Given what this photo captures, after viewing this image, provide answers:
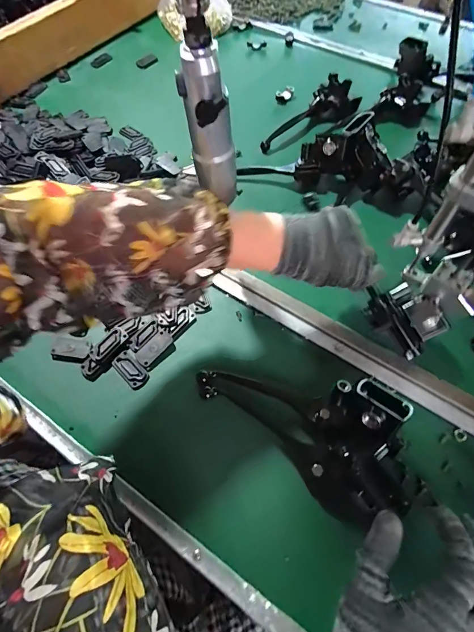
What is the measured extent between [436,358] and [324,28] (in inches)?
32.48

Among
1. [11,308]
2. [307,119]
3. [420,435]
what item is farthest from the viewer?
[307,119]

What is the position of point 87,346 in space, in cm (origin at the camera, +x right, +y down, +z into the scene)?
(-18.5, 3.7, 41.0)

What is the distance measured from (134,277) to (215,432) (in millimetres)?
190

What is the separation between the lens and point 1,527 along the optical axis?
177mm

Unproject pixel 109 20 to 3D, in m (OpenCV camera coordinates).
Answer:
(-0.274, -0.633, 0.715)

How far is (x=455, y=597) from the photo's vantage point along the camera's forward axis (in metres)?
0.216

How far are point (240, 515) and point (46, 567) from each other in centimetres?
19.2

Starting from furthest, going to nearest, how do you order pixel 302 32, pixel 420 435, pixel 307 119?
pixel 302 32, pixel 307 119, pixel 420 435

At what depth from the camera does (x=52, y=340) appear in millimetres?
412

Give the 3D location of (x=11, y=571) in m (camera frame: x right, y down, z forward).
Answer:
(-0.118, 0.133, 0.174)

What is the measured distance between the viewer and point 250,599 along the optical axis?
0.300 m

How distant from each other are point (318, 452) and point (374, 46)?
0.882 m

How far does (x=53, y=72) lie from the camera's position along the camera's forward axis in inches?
26.83

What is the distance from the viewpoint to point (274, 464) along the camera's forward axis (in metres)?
0.343

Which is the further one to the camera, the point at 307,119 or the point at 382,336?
the point at 307,119

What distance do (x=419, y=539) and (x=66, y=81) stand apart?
36.88 inches

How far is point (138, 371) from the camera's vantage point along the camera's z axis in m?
0.397

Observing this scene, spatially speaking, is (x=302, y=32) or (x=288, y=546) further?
(x=302, y=32)

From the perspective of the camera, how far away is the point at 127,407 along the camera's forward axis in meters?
0.385

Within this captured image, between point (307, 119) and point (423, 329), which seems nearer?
point (423, 329)

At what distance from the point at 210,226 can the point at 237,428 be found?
0.715 ft

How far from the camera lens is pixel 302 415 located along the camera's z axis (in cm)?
36.0
